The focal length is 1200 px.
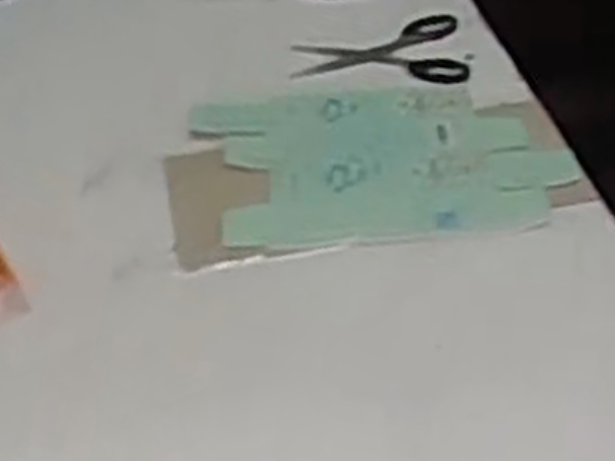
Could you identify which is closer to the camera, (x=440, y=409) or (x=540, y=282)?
(x=440, y=409)

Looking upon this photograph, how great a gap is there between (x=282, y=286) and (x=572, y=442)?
0.223 m

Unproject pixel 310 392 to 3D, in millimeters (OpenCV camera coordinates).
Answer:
(2, 93, 689)

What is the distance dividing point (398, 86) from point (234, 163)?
6.19 inches

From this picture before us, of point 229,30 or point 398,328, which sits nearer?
point 398,328

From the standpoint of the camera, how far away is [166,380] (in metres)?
0.720

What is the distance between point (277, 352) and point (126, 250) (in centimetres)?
14.1

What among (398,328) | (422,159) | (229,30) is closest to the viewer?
(398,328)

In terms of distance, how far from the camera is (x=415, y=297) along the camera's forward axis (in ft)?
2.481

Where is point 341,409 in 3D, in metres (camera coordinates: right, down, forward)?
(0.020, 0.101, 0.676)

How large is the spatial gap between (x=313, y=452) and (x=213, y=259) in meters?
0.179

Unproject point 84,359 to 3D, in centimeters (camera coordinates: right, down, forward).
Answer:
(-13.5, 7.9, 74.4)

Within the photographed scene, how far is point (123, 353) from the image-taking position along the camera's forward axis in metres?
0.745

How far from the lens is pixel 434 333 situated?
72.2cm

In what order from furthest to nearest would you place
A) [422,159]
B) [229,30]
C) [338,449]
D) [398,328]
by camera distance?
[229,30]
[422,159]
[398,328]
[338,449]

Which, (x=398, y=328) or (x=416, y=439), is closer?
(x=416, y=439)

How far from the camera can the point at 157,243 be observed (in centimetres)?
81.0

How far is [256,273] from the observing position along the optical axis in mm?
787

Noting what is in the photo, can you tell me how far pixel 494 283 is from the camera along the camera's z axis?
0.755m

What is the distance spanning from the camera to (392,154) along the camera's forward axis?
87.6cm

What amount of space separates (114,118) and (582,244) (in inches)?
14.65

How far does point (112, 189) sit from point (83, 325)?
127 millimetres

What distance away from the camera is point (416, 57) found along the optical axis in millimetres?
994
